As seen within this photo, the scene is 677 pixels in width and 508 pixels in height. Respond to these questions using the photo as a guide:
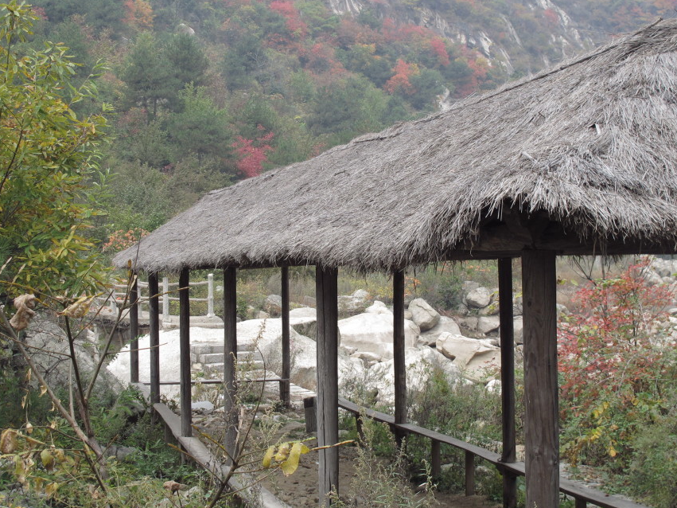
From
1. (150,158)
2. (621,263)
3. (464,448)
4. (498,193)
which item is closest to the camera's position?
(498,193)

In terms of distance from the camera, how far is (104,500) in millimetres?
2025

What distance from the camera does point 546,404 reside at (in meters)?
3.46

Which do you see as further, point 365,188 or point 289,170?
point 289,170

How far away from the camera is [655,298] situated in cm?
833

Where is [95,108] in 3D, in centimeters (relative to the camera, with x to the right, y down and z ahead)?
(-961, -575, 2687)

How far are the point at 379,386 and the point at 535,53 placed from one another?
49607 millimetres

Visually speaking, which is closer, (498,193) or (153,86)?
(498,193)

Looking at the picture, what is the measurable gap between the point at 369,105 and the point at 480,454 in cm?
3002

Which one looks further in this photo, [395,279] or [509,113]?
[395,279]

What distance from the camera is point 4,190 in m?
5.37

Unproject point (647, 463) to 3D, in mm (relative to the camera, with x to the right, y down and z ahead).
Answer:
(2789, 1888, 6292)

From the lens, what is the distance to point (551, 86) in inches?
185

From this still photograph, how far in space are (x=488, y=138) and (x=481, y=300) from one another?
55.7 ft

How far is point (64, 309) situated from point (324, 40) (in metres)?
46.4

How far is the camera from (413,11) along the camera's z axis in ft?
178

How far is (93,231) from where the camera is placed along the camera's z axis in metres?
19.3

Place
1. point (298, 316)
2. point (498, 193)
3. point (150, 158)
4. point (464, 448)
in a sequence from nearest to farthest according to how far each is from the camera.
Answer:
point (498, 193) → point (464, 448) → point (298, 316) → point (150, 158)

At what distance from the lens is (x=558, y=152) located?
334 cm

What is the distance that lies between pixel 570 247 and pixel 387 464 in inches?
171

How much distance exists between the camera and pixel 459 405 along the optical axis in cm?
843

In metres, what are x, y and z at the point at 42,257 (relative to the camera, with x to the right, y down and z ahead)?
(-2.14, 0.03, 4.90)

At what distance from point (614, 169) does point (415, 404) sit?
19.5 ft
